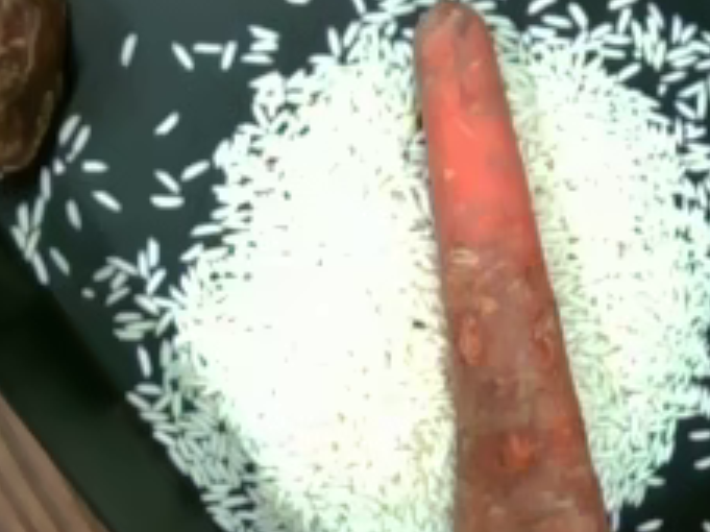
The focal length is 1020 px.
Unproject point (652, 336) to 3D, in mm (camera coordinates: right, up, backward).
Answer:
(73, -17, -244)

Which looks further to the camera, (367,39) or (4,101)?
(367,39)

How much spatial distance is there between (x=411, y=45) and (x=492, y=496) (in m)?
0.101

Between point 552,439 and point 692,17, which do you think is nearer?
point 552,439

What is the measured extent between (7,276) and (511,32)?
0.123 meters

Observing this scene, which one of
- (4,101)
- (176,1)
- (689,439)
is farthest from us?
(689,439)

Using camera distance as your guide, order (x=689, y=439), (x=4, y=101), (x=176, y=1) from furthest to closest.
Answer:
1. (x=689, y=439)
2. (x=176, y=1)
3. (x=4, y=101)

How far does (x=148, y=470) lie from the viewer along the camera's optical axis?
23.1cm

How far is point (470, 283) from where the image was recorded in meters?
0.215

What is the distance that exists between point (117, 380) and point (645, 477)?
131 mm

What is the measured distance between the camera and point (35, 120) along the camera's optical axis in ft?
0.696

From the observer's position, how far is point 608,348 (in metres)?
0.242

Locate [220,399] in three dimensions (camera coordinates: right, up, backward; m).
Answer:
(-0.031, -0.031, -0.236)

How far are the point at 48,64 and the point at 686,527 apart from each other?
18.5 centimetres

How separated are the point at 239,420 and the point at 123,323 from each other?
34mm

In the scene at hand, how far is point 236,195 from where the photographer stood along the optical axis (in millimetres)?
231

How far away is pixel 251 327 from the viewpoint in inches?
9.21

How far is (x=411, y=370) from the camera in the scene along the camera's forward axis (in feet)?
0.778

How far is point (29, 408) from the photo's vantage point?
199 mm

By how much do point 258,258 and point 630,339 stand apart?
9.1cm

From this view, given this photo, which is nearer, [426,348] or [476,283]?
[476,283]

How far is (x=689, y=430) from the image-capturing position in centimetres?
24.8

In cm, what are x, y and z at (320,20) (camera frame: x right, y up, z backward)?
(-0.7, 5.3, -22.9)
